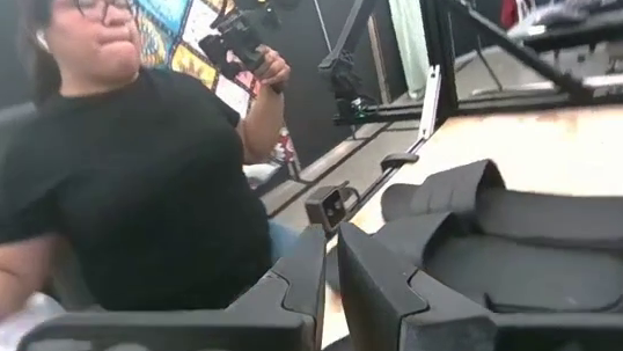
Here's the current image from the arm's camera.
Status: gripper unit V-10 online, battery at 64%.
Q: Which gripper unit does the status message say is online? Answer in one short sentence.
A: The gripper unit online is V-10.
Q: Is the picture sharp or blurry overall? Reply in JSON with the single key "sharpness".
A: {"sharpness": "blurry"}
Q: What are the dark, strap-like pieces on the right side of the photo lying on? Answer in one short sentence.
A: They are lying on a pale tabletop.
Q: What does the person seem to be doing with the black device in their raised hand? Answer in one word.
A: Holding
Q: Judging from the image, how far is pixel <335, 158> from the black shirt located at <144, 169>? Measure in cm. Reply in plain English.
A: The Euclidean distance from pixel <335, 158> to the black shirt located at <144, 169> measures 260.4 cm.
